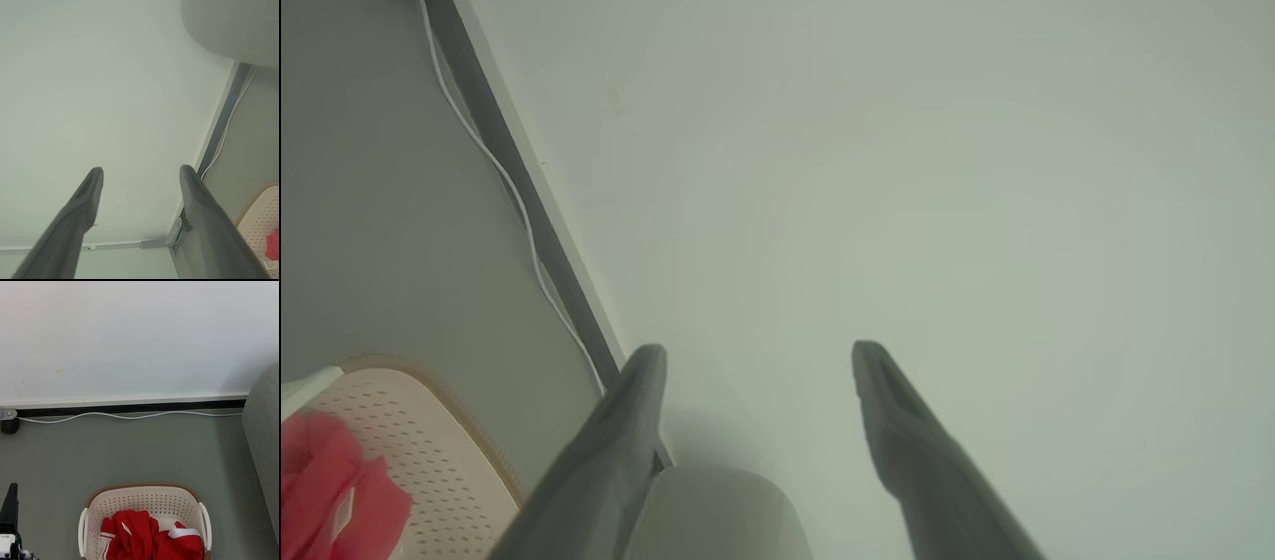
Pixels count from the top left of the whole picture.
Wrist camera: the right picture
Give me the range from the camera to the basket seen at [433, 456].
Approximately 15.6in.
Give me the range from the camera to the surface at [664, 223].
Approximately 27.7in.
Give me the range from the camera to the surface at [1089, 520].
Approximately 32.8in.
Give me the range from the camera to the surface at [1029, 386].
Approximately 29.0in.
